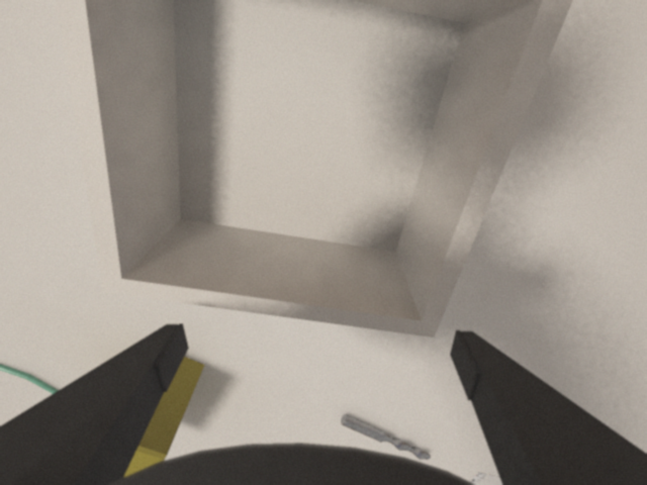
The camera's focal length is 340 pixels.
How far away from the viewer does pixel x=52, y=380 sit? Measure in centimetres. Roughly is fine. 20
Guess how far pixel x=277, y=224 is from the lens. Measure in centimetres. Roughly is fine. 15
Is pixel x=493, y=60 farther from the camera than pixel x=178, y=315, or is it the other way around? pixel x=178, y=315
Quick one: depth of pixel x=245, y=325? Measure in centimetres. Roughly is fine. 18
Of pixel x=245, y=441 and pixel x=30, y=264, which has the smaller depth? pixel x=30, y=264
